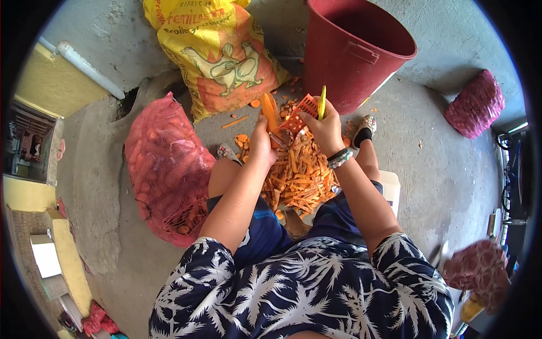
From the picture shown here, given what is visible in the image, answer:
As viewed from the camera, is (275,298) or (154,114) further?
(154,114)

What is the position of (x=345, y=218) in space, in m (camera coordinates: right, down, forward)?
(0.200, 0.120, 0.411)

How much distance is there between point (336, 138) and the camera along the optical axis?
0.303 meters

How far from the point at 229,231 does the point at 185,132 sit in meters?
0.535

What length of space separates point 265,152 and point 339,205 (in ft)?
0.859

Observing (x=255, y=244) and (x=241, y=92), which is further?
(x=241, y=92)

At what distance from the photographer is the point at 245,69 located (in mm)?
634

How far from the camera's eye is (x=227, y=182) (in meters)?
0.351

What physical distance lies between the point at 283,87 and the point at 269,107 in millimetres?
620

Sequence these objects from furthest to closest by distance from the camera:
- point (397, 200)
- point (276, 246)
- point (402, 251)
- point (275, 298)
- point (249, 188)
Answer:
point (397, 200), point (276, 246), point (249, 188), point (402, 251), point (275, 298)

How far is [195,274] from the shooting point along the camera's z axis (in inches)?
7.37

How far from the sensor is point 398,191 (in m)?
0.716

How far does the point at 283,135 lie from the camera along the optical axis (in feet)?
1.192

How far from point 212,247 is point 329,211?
344 mm

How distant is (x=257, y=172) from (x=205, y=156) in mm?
458

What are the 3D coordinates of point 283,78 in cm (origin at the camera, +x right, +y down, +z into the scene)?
(8.3, -50.4, 83.3)

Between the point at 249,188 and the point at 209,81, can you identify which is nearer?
the point at 249,188

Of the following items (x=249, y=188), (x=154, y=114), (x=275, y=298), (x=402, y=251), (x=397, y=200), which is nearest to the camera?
(x=275, y=298)

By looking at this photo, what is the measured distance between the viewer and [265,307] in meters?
0.155

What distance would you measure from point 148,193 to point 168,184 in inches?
4.37

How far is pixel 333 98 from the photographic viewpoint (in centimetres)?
70.3

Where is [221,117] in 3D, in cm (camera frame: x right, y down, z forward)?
(-25.8, -30.0, 88.9)

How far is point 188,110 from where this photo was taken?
0.968 metres
